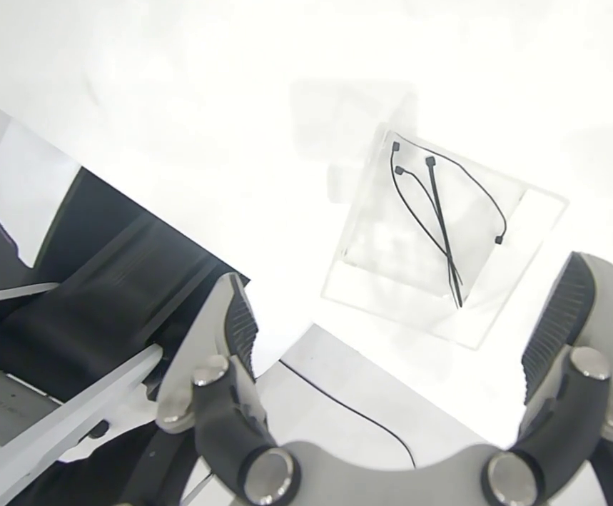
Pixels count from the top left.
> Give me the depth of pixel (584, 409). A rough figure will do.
2 inches.
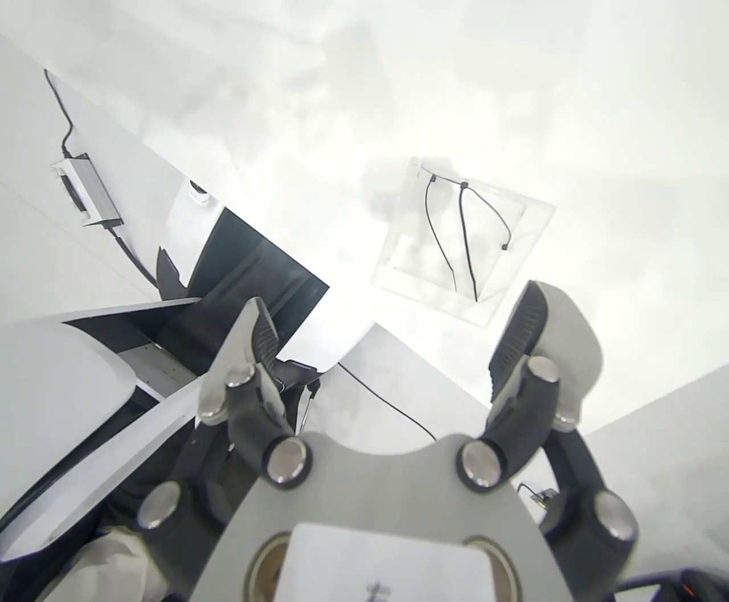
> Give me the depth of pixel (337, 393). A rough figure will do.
48 inches.
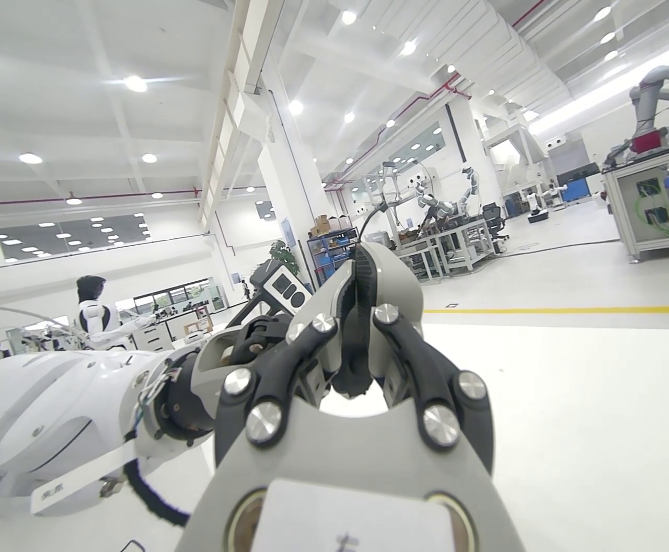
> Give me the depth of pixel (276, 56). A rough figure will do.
144 inches.
